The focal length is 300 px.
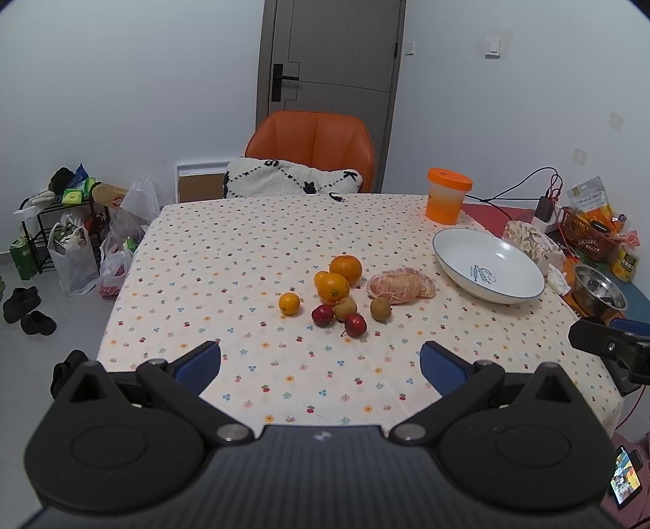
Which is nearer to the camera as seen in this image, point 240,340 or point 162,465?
point 162,465

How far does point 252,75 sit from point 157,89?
0.563 meters

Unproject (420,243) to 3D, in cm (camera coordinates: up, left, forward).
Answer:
(5.1, -18.0, 53.2)

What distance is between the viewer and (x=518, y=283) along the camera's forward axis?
1.422ft

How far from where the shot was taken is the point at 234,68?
4.551 feet

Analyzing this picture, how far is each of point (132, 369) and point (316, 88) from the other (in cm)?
179.5

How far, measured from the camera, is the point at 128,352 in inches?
10.65

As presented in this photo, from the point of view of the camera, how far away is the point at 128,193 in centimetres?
136.1

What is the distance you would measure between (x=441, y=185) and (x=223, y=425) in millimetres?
623

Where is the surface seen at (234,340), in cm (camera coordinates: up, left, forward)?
(-7.4, 9.4, 31.0)

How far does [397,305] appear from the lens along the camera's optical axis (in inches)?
15.09

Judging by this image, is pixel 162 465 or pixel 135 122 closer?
pixel 162 465

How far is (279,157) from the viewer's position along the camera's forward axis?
1067 millimetres

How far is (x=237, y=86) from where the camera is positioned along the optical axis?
145.4cm

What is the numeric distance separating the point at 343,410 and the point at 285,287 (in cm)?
18.8

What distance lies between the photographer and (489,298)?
37.8 cm

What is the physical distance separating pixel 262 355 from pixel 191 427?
0.246 meters

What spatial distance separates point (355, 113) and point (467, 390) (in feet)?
6.449

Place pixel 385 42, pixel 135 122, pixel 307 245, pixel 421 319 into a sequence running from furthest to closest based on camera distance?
1. pixel 385 42
2. pixel 135 122
3. pixel 307 245
4. pixel 421 319

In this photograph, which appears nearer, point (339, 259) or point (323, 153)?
point (339, 259)

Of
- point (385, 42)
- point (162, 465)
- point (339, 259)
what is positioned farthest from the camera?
point (385, 42)

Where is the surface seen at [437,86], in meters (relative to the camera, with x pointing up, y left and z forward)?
(0.994, -0.618, 1.313)

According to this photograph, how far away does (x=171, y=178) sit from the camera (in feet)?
5.343
